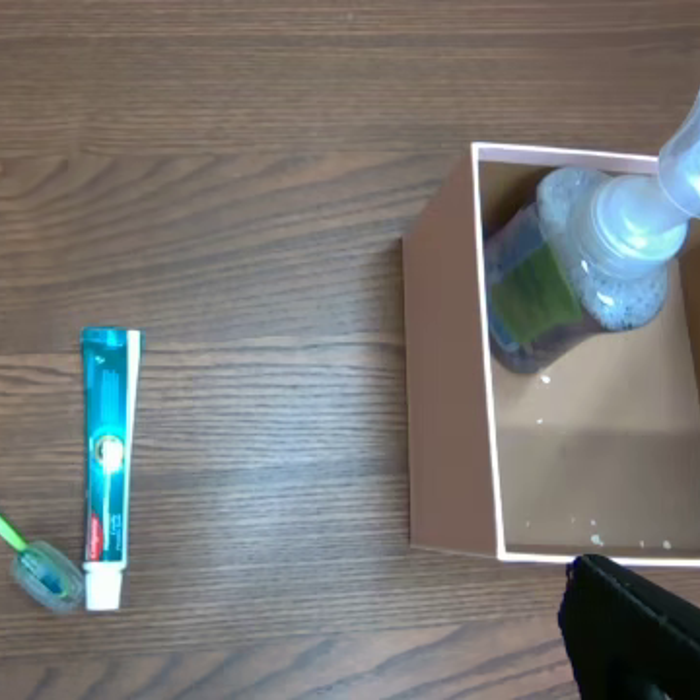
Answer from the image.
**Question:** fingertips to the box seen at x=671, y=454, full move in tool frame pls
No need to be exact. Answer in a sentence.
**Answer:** Shift 10 inches right, 6 inches down and 9 inches forward.

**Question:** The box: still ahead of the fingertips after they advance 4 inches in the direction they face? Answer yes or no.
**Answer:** Yes

